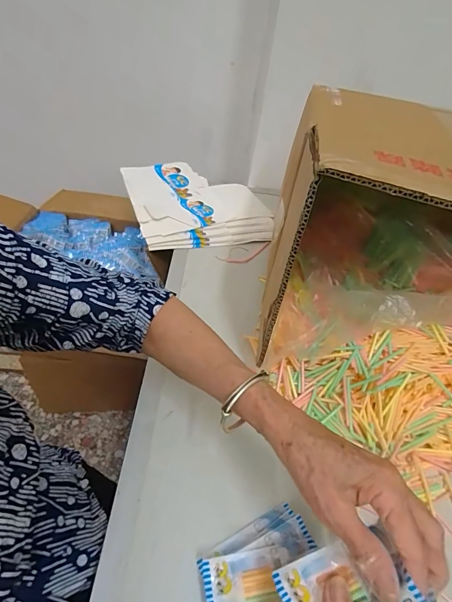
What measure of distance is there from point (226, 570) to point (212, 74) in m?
1.061

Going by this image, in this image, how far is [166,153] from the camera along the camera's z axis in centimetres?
114.5

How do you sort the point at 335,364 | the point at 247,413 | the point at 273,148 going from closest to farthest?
the point at 247,413
the point at 335,364
the point at 273,148

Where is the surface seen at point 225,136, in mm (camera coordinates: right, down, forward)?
(-1, -490, 1047)

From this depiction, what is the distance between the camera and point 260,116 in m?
0.964

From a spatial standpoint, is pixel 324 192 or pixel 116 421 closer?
pixel 324 192

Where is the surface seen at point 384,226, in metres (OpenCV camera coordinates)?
(0.229, -0.108, 0.509)

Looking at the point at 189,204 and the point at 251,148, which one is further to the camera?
the point at 251,148

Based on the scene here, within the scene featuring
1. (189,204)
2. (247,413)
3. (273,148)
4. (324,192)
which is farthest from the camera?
(273,148)

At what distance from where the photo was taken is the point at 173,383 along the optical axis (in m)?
0.436

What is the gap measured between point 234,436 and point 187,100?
981mm

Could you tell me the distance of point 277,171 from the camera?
1052 millimetres

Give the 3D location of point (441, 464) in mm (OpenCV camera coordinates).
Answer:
(250, 190, 409)

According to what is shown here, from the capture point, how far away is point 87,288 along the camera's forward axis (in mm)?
305

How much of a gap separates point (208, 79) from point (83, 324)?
2.950ft

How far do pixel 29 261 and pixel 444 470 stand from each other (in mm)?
482

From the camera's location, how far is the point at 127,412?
42.28 inches

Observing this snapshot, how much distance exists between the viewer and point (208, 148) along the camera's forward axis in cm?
109.2

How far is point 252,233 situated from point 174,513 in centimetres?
49.4

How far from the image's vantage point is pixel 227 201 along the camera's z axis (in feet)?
2.454

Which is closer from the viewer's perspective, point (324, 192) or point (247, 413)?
point (247, 413)

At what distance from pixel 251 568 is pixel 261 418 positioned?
14.4 centimetres

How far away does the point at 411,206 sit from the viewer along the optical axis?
0.523 metres
